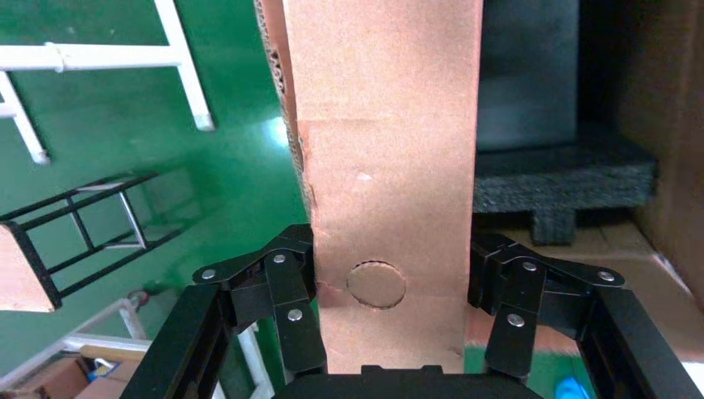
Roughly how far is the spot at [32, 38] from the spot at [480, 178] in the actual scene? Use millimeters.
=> 1927 mm.
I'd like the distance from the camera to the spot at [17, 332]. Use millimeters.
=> 2721 mm.
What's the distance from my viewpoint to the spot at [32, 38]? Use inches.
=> 58.0 in.
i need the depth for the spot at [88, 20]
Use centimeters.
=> 134.7 cm.
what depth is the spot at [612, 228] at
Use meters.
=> 0.401 m.
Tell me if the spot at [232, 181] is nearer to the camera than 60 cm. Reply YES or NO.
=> NO.
